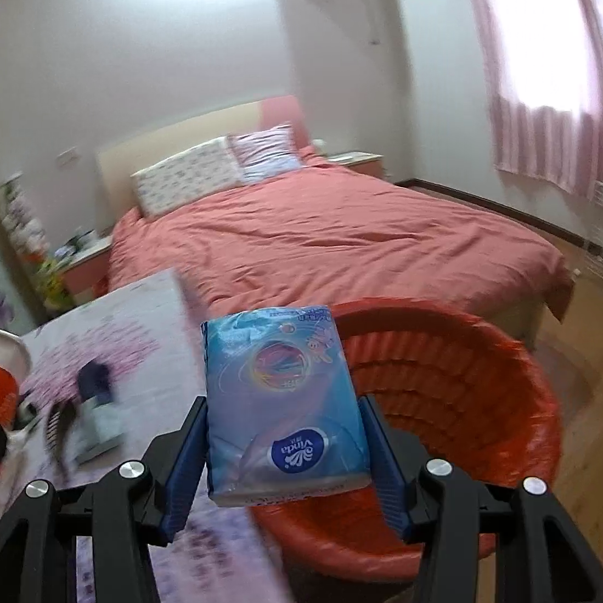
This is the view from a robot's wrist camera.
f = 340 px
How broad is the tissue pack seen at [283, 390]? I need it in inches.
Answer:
1.8 inches
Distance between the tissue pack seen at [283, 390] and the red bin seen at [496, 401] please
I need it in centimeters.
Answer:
28.6 centimeters
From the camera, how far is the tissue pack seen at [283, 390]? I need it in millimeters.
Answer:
102 millimeters
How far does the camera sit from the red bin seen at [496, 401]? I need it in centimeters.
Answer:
28.7 centimeters
